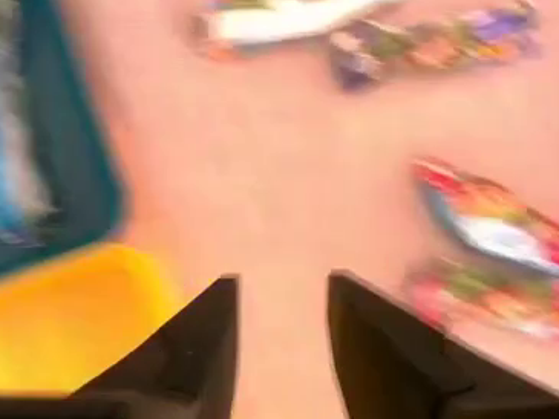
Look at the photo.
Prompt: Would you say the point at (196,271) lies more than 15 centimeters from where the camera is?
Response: Yep.

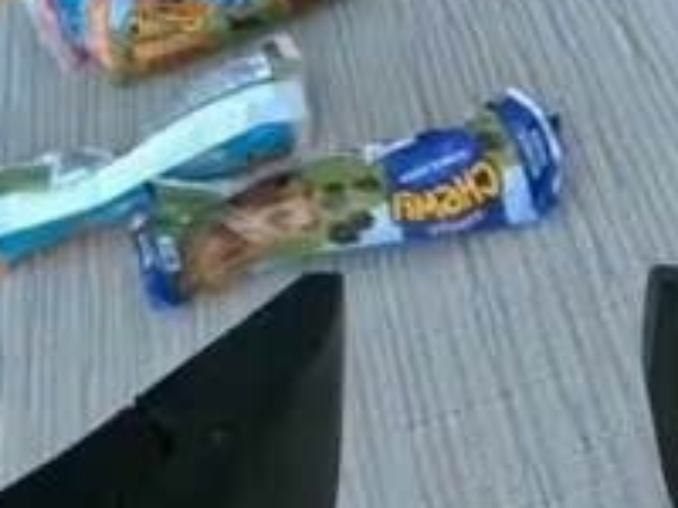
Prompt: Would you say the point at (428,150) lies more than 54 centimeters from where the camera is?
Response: Nope.

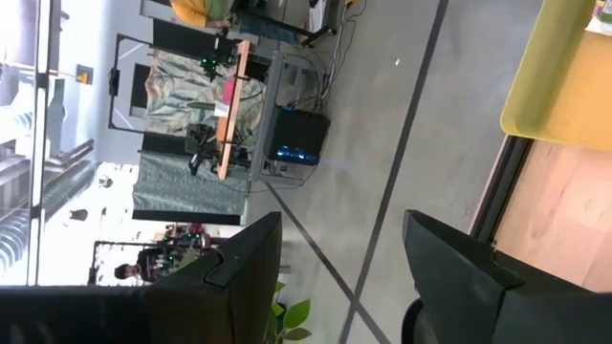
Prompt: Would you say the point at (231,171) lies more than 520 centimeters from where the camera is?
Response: Nope.

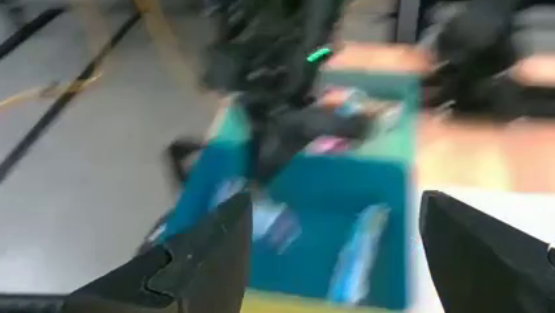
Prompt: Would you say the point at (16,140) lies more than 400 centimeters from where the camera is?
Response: Nope.

